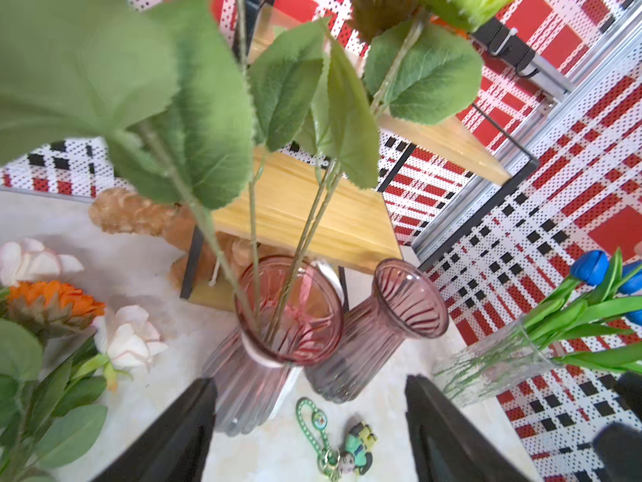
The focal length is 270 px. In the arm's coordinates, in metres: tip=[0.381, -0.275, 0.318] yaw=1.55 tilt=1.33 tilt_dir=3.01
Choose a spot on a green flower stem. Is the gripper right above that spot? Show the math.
Green flower stem: pixel (421, 17)
Going straight down, the gripper lands: below the picture
Offset right in the picture ≈ 0.030 m
Offset up in the picture ≈ 0.176 m
Picture right, in the arm's axes = (cos(yaw), sin(yaw)) = (cos(1.55), sin(1.55)) = (0.021, 1.000)
Picture up, in the arm's axes = (-sin(yaw), cos(yaw)) = (-1.000, 0.021)
Move = offset right * picture right + offset up * picture up = 0.030 * (0.021, 1.000) + 0.176 * (-1.000, 0.021) = (-0.175, 0.034) m
New position = tip + move = (0.381, -0.275) + (-0.175, 0.034) = (0.206, -0.241) m
Distance to move = sqrt((-0.175)^2 + 0.034^2) = 0.178 m
Lined up (within 0.02 m)? 0.178 >= 0.02, so no
